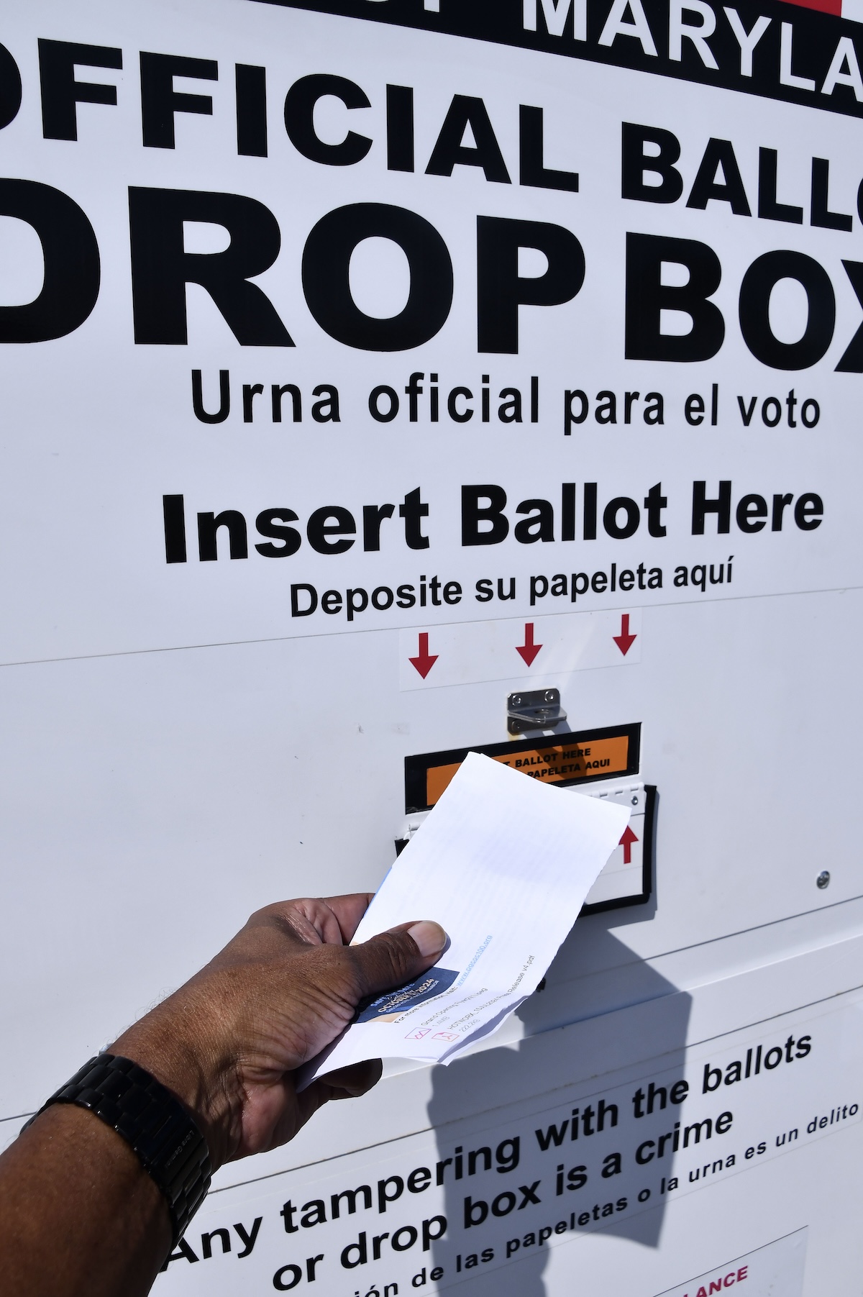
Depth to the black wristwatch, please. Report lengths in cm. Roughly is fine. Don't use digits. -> Forty-four centimetres
